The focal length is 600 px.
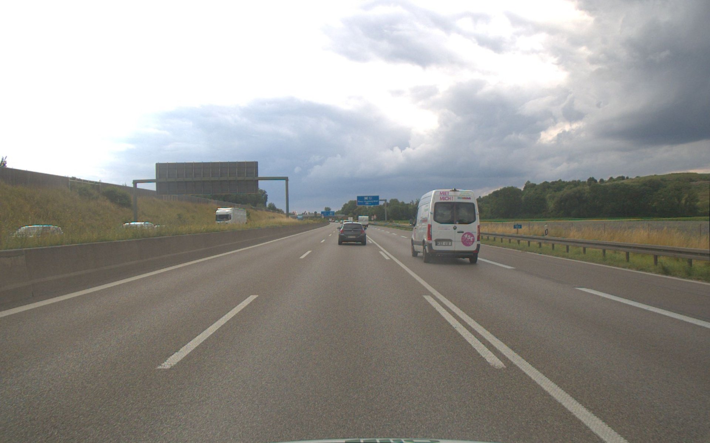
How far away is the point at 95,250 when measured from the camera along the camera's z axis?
14.9 m

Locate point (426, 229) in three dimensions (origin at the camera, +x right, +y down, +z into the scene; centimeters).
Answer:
(248, 43, 2268)

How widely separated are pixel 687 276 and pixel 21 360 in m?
16.2

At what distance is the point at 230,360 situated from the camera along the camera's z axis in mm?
6499

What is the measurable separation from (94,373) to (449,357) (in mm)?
3733

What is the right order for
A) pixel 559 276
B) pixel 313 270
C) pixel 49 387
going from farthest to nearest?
pixel 313 270 > pixel 559 276 > pixel 49 387

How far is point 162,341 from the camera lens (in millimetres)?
7548

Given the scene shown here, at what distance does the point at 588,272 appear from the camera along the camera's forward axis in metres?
17.7

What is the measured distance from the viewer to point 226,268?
18.5 meters

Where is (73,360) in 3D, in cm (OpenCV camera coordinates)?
(-315, 149, 654)

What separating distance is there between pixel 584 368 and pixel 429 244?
15.8 metres

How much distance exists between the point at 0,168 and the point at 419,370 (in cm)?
7274

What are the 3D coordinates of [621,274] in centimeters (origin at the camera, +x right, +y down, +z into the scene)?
(764, 157, 1748)

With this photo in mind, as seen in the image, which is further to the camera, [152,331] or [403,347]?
[152,331]

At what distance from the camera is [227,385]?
18.2ft

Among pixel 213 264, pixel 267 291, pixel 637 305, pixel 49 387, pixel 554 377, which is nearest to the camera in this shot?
pixel 49 387

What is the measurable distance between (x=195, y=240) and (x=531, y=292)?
1554 cm

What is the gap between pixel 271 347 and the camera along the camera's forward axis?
7.18m

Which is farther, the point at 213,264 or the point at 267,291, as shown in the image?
the point at 213,264

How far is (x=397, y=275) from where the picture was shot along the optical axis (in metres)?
16.5

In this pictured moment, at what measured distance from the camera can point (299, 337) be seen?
7759mm

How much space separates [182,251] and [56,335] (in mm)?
14893

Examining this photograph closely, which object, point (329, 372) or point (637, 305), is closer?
point (329, 372)
